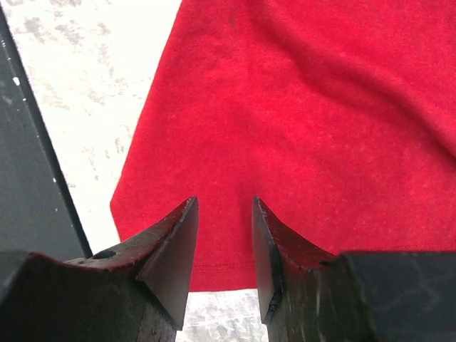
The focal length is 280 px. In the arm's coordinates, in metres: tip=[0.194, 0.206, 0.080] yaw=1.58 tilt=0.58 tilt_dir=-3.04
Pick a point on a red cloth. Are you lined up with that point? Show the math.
Red cloth: pixel (314, 107)
Going straight down, the gripper lands at: (232, 168)
Gap right in the picture ~ 0.057 m
Gap up in the picture ~ 0.046 m
Picture right, in the arm's axes = (cos(yaw), sin(yaw)) = (cos(1.58), sin(1.58)) = (-0.009, 1.000)
Picture up, in the arm's axes = (-sin(yaw), cos(yaw)) = (-1.000, -0.009)
Move = gap right * picture right + gap up * picture up = 0.057 * (-0.009, 1.000) + 0.046 * (-1.000, -0.009) = (-0.047, 0.057) m
New position = tip + move = (0.194, 0.206) + (-0.047, 0.057) = (0.147, 0.263) m
Distance to move = sqrt((-0.047)**2 + 0.057**2) = 0.074 m
Lined up (within 0.02 m)? 0.074 >= 0.02, so no
